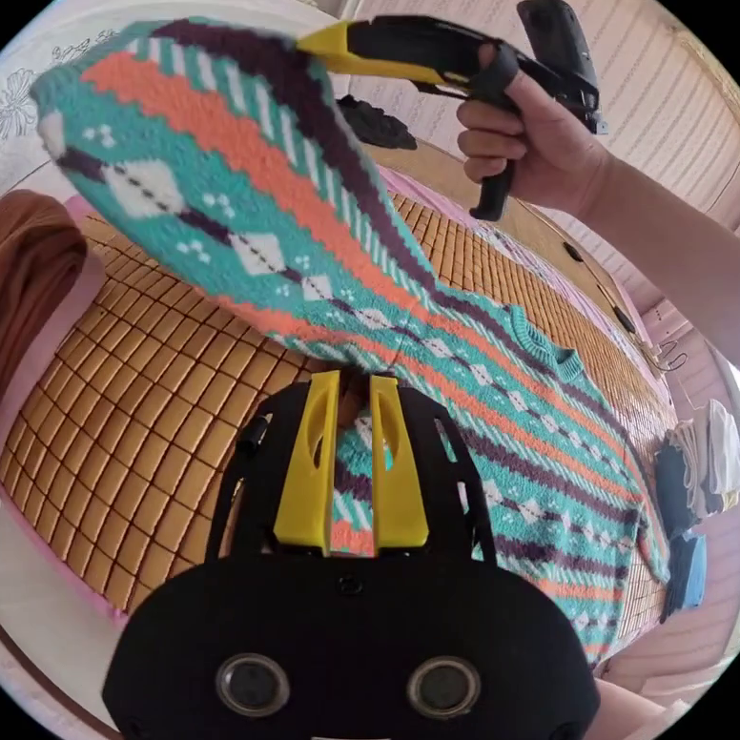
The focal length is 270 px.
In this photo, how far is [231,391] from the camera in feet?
0.862

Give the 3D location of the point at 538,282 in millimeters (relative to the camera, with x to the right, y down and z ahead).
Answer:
(521, -270, 714)

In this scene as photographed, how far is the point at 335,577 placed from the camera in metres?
0.046

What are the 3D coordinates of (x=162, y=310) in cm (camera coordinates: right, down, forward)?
(-26.5, -7.8, 27.8)

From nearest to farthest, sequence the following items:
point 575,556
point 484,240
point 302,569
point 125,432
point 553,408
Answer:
point 302,569 < point 125,432 < point 575,556 < point 553,408 < point 484,240

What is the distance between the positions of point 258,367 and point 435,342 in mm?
239

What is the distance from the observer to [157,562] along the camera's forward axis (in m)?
0.156

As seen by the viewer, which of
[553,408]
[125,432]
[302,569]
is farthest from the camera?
[553,408]

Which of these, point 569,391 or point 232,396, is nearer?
point 232,396

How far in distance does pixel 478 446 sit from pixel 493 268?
50.5 cm

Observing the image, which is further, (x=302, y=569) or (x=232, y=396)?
(x=232, y=396)

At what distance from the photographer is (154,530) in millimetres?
170

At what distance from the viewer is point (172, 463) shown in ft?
0.675

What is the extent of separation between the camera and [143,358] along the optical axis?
9.55 inches

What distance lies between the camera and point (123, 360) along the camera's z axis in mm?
232

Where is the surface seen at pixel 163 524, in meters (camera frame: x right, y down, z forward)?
(-0.187, 0.140, 0.176)

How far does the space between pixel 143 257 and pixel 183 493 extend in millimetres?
354

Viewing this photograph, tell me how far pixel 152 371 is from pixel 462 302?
1.512 feet

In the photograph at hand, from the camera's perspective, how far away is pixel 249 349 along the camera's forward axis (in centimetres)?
29.2

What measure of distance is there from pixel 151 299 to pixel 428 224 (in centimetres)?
61.8

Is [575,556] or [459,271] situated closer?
[575,556]

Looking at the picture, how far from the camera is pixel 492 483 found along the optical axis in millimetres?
304

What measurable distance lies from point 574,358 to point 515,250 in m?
0.462
